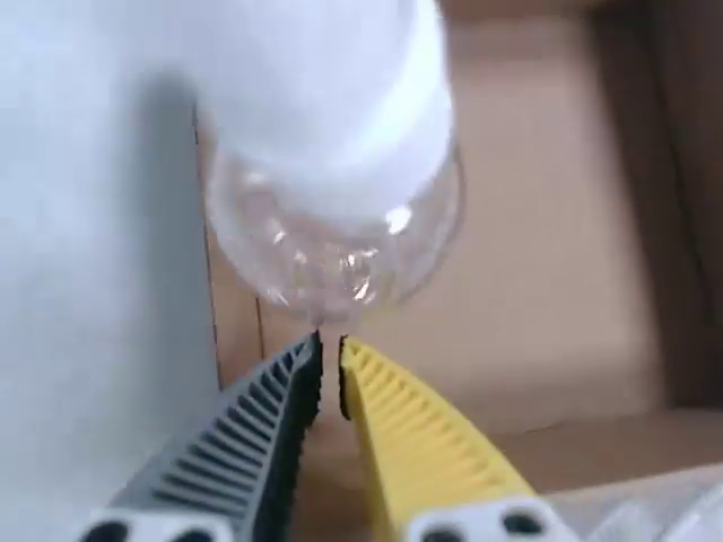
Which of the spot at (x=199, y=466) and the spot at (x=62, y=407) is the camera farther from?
Probably the spot at (x=62, y=407).

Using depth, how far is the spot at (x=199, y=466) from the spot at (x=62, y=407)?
94 mm or so.

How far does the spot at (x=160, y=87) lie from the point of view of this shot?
177 mm, roughly.

